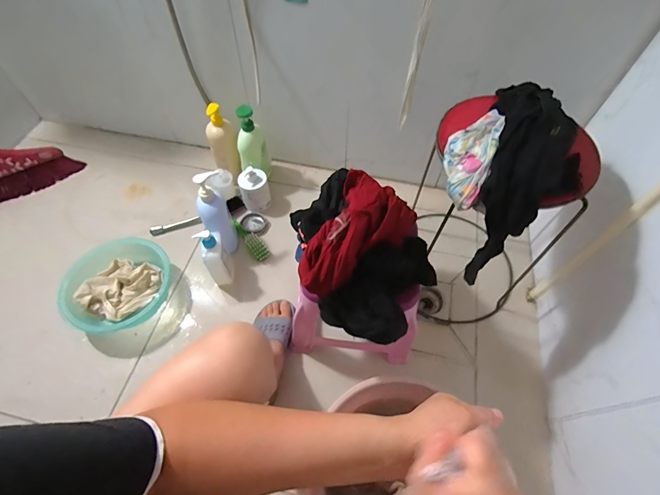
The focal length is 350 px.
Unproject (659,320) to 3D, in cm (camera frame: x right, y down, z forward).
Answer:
(53.4, 11.8, 57.2)

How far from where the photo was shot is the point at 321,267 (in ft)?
1.70

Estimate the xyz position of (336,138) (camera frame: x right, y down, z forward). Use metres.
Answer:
(0.021, -0.371, 1.200)

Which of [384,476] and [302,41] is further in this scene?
[302,41]

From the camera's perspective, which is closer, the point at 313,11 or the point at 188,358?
the point at 188,358

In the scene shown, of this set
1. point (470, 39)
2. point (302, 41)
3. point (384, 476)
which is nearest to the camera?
point (384, 476)

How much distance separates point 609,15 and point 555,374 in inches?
30.24

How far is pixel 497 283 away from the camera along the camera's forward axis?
3.282 ft

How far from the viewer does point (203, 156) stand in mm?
1261

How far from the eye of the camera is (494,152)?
561mm

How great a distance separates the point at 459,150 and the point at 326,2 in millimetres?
515

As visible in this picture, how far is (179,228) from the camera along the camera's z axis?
109.2cm

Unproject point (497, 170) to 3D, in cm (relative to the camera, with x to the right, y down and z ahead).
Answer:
(25.7, -11.8, 54.2)

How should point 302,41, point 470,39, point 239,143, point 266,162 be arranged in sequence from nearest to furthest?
point 470,39
point 302,41
point 239,143
point 266,162

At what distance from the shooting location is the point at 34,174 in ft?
3.82

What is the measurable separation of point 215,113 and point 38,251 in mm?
686

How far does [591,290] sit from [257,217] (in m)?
0.89

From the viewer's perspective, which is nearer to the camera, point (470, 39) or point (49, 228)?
point (470, 39)

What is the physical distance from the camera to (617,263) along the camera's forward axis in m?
0.69

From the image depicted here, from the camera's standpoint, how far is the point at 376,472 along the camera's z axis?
31.9 centimetres

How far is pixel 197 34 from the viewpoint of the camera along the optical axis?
91.2cm

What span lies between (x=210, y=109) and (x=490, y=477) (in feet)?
3.30

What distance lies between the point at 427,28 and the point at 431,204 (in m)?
0.56
